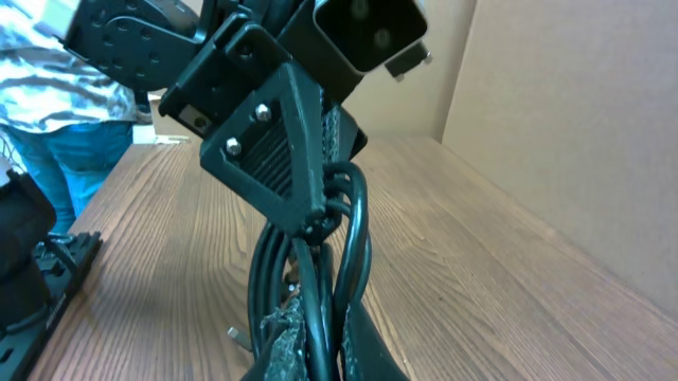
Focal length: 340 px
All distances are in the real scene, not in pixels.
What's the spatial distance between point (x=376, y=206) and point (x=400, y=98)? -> 43.1 centimetres
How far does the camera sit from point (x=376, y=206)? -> 64.8 centimetres
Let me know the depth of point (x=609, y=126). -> 52.4 centimetres
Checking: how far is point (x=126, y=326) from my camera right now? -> 37.7 centimetres
